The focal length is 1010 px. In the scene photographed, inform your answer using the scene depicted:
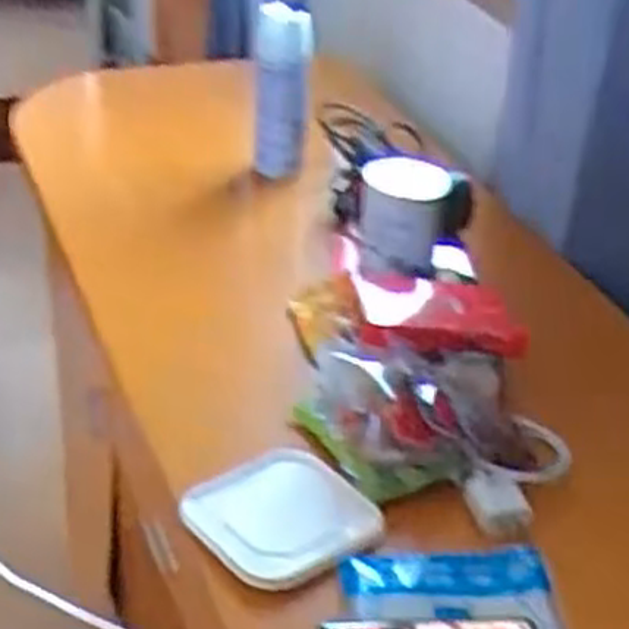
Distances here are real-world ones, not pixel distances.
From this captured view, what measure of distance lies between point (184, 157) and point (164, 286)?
6.64 inches

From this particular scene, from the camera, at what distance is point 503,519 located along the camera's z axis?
0.814m

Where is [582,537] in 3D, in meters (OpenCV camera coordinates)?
(0.258, 0.213, 0.949)

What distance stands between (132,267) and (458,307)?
1.792 ft

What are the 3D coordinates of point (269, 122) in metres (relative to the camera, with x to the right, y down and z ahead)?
(-0.053, -0.223, 1.217)

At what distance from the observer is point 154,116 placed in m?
1.375

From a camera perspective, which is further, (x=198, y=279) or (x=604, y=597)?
(x=198, y=279)

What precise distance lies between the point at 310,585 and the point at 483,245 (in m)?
0.495

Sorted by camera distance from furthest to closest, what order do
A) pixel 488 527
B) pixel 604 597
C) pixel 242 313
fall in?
pixel 242 313
pixel 604 597
pixel 488 527

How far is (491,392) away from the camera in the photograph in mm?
899

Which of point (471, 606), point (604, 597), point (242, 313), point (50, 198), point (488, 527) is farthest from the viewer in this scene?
point (50, 198)

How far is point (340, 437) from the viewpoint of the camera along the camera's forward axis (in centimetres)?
85.2

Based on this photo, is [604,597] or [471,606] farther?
[604,597]

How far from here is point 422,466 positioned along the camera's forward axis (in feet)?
2.641

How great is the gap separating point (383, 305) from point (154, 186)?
482 millimetres

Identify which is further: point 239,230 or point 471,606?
point 239,230

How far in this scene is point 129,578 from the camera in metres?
1.185

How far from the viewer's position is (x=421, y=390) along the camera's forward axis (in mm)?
817

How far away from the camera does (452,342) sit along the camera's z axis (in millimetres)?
901

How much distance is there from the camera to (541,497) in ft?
3.119

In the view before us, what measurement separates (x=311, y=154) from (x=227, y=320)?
0.234 m

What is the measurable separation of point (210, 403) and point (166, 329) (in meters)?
0.121

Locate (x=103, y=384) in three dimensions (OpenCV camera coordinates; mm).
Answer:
(-232, 78, 1117)
